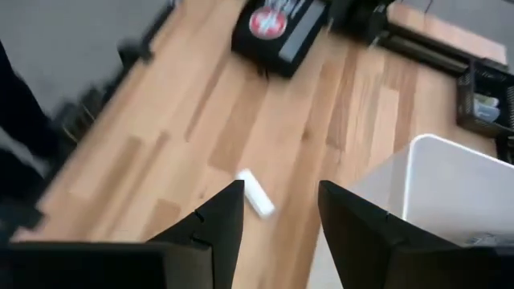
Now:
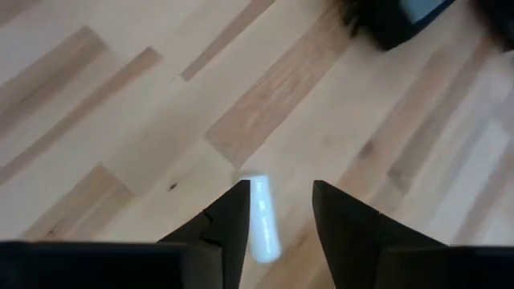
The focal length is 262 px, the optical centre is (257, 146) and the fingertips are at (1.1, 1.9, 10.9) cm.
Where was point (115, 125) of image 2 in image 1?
[159, 178]
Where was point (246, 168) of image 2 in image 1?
[238, 170]
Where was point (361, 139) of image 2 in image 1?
[299, 131]
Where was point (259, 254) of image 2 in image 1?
[261, 211]
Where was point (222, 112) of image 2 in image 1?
[212, 148]
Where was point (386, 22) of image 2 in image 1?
[278, 66]
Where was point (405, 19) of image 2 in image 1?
[285, 61]
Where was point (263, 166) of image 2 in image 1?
[246, 166]
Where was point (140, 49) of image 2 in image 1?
[158, 134]
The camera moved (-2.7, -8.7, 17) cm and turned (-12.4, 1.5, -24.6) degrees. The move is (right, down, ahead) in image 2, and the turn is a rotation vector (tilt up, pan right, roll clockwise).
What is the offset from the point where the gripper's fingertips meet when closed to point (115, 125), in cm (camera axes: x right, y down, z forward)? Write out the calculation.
Match in image 1: (159, 178)
Lens distortion: small
Without the rotation = (159, 178) rotated by (12.4, -1.5, 24.6) degrees = (157, 76)
Shift in y = 76 - 125 = -49 px
Pixels from centre = 76 - 146 = -70 px
Depth = (focal length · move down - pixels from centre · move ahead) / shift = (262 · (-8.7) - (-70) · 17) / (-49) = (-2279.4 - (-1190)) / (-49) = -1089.4 / (-49) = 22.2 cm
Right of the camera = (x - centre x) · depth / focal length = (115 - 257) · 22.2 / 262 = -12.0 cm
Down from the camera = (y - centre y) · depth / focal length = (125 - 146) · 22.2 / 262 = -1.8 cm
From the fingertips = (right, down, depth) - fingertips = (-12.0, -1.8, 22.2) - (1.1, 1.9, 10.9) = (-13.1, -3.7, 11.3) cm
Between the fingers? no
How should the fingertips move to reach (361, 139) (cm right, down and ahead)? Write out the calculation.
Match in image 1: (299, 131)
Lens distortion: small
Without the rotation = (299, 131) rotated by (12.4, -1.5, 24.6) degrees = (308, 93)
Shift in x = 308 - 361 = -53 px
Pixels from centre = 308 - 257 = 51 px
Depth = (focal length · move right - pixels from centre · move ahead) / shift = (262 · (-2.7) - 51 · 17) / (-53) = (-707.4 - 867) / (-53) = -1574.4 / (-53) = 29.7 cm
Right of the camera ≈ 11.9 cm
Down from the camera ≈ -0.8 cm
From the fingertips = (right, down, depth) - fingertips = (11.9, -0.8, 29.7) - (1.1, 1.9, 10.9) = (10.8, -2.7, 18.8) cm
Between the fingers? no
